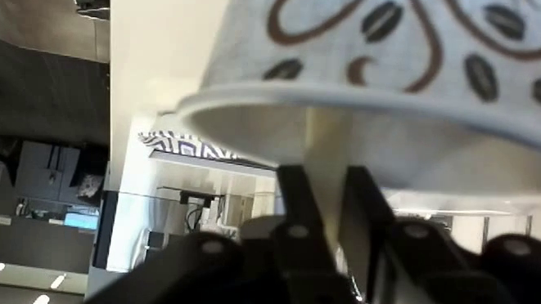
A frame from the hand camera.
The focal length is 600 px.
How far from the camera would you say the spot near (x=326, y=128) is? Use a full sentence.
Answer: The distance from the camera to the spot near (x=326, y=128) is 17cm.
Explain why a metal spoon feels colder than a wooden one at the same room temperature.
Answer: Metal conducts heat away from your hand faster than wood does.
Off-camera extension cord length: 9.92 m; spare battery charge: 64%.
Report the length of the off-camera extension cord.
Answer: 9.92 m
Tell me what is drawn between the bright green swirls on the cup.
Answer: The swirls are brown, not green; dark coffee-bean shapes are drawn among them.
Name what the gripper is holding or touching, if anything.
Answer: a patterned paper cup, by its rim
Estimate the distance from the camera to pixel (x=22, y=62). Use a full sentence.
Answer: Seen from the camera, pixel (x=22, y=62) lies at a depth of 448cm.
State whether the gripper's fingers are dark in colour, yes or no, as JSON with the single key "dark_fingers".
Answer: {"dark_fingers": "yes"}
